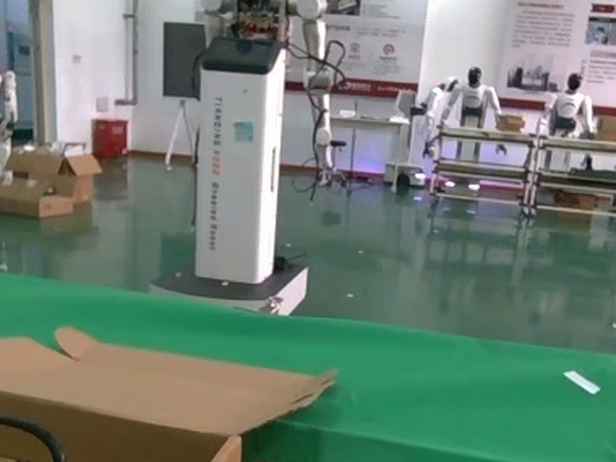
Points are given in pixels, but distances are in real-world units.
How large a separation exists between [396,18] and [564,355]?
239.02 inches

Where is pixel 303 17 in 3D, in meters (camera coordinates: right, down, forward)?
(-0.013, -0.864, 2.668)

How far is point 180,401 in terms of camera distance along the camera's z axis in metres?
0.529

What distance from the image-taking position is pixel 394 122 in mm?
6272

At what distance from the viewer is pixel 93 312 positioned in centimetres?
79.6

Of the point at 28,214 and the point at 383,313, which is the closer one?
the point at 383,313

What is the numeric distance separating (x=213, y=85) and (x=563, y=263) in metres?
2.803

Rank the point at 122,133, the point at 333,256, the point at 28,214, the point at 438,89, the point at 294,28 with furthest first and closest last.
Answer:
the point at 122,133 > the point at 438,89 > the point at 28,214 > the point at 333,256 > the point at 294,28

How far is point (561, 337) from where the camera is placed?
115.84 inches

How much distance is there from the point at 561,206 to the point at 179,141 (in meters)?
3.949

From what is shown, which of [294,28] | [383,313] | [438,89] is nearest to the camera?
[294,28]

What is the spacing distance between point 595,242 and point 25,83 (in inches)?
200.94

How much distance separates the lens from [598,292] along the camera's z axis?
3.645 meters

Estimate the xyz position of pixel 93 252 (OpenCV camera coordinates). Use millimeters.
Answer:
(-1293, 134, 3918)

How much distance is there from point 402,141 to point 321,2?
12.527 ft

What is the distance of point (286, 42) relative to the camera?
8.588 ft

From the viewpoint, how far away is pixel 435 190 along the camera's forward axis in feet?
20.206

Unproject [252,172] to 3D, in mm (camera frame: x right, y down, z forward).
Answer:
(-214, -222, 2513)

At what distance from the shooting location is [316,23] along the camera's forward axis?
2725 mm

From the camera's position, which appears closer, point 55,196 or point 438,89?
point 55,196

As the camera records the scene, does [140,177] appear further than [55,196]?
Yes

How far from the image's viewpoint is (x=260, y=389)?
59.3 centimetres

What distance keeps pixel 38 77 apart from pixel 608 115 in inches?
209.99
